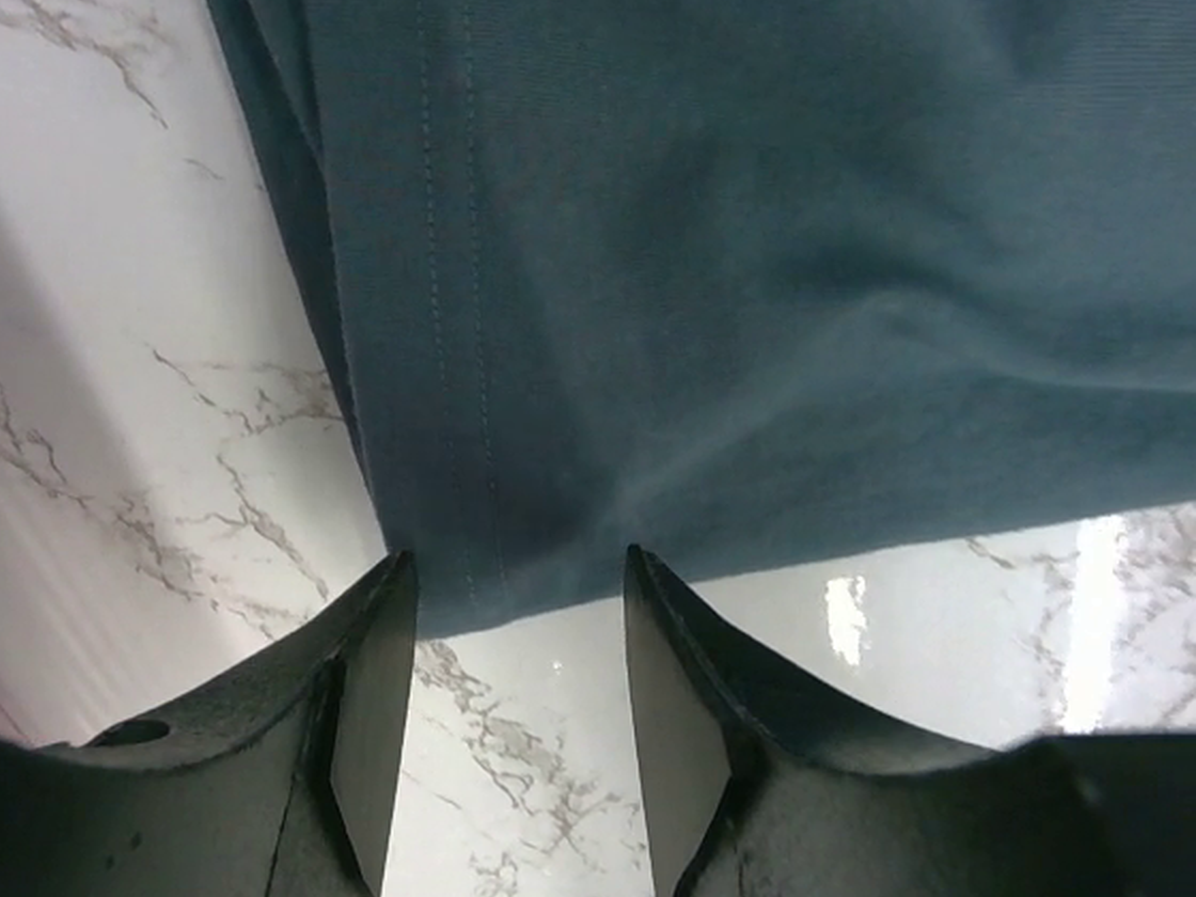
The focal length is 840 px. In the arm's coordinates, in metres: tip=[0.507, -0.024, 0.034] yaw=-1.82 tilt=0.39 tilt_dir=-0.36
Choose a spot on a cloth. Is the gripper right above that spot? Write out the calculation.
Cloth: pixel (737, 259)
Going straight down, the gripper lands at: (512, 532)
Gap right in the picture: about 0.038 m
Gap up in the picture: about 0.051 m
Picture right, in the arm's axes = (cos(yaw), sin(yaw)) = (cos(-1.82), sin(-1.82)) = (-0.247, -0.969)
Picture up, in the arm's axes = (-sin(yaw), cos(yaw)) = (0.969, -0.247)
Move = gap right * picture right + gap up * picture up = 0.038 * (-0.247, -0.969) + 0.051 * (0.969, -0.247) = (0.040, -0.049) m
Goal = tip + move = (0.507, -0.024) + (0.040, -0.049) = (0.547, -0.073) m
Distance to move = sqrt(0.040^2 + (-0.049)^2) = 0.063 m
Lined up (within 0.02 m)? 0.063 >= 0.02, so no
